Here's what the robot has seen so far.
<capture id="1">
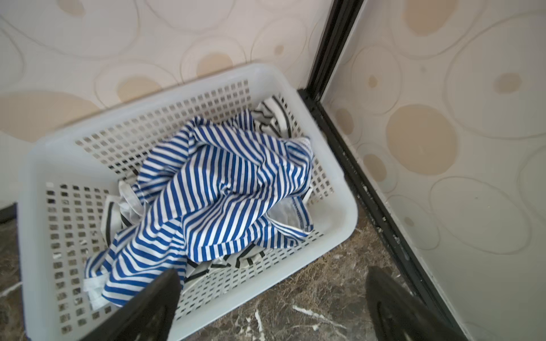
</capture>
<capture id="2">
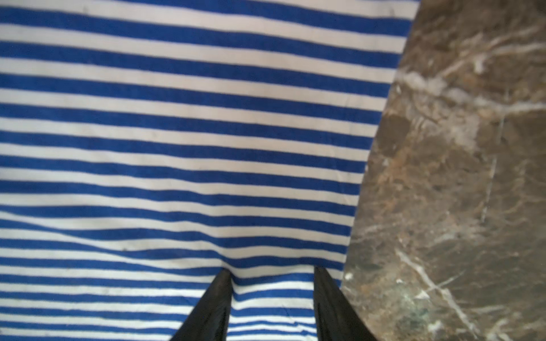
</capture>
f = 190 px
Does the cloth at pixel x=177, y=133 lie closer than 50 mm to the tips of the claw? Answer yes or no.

no

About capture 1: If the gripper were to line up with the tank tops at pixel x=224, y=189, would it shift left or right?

To bring the tool in line with the tank tops at pixel x=224, y=189, nudge it left.

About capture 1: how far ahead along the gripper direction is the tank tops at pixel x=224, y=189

The gripper's remaining advance to be level with the tank tops at pixel x=224, y=189 is 135 mm.

